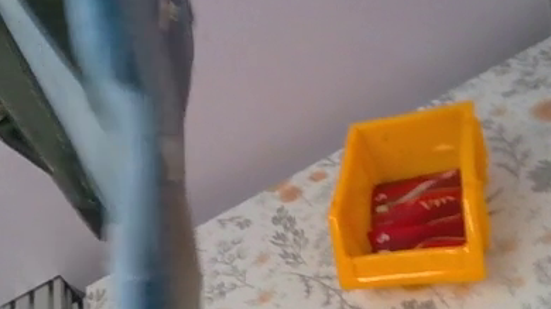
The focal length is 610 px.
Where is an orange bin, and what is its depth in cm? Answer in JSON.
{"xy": [420, 143], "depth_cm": 59.7}
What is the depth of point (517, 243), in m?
0.519
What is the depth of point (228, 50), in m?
0.687
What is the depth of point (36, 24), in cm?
12.7
